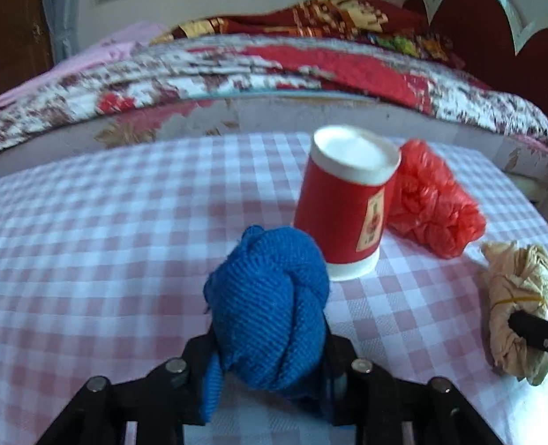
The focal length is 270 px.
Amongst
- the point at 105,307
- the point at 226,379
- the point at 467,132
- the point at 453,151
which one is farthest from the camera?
the point at 467,132

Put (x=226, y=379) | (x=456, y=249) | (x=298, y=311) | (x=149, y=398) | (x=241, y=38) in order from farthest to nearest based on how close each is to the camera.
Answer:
(x=241, y=38) > (x=456, y=249) > (x=226, y=379) > (x=298, y=311) > (x=149, y=398)

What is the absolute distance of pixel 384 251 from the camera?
0.628 ft

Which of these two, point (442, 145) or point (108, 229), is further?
point (442, 145)

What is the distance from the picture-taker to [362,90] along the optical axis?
14.39 inches

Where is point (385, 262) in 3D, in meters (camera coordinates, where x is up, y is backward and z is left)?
(-0.028, -0.184, -0.081)

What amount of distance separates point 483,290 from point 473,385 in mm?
83

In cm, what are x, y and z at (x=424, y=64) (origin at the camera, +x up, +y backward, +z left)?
(58.5, -74.7, -54.1)

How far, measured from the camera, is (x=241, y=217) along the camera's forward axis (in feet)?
0.697

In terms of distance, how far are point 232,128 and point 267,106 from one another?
0.060 meters

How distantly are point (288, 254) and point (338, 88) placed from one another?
36.0 centimetres

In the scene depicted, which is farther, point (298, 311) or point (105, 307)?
point (105, 307)

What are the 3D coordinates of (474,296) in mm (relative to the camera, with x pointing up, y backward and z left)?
(-53, -161, -155)

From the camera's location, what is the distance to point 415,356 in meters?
0.131

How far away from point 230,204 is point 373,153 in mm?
124

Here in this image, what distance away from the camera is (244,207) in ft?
0.726

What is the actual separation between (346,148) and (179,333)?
14.1cm

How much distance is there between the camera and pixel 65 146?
0.321m

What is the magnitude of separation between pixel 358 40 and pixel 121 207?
1.238m

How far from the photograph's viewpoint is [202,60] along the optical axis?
1.104ft

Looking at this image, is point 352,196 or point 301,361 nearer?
point 301,361

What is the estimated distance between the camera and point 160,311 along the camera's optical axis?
14.8cm

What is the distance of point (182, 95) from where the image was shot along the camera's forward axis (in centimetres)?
33.0
